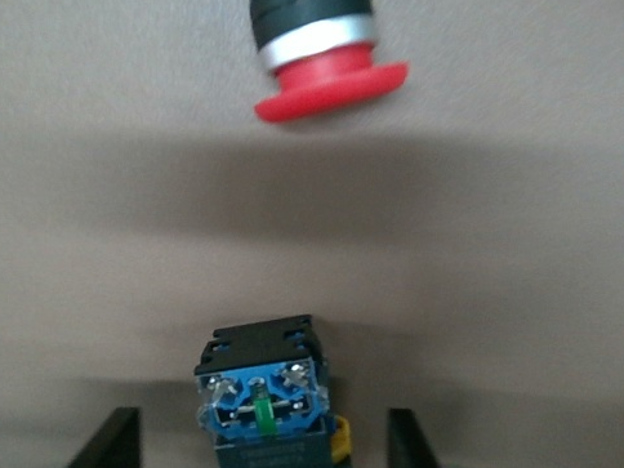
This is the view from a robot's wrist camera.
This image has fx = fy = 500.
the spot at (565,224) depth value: 0.155 metres.
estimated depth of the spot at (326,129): 0.146 metres.
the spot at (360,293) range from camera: 0.160 metres.
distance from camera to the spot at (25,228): 0.154 metres.
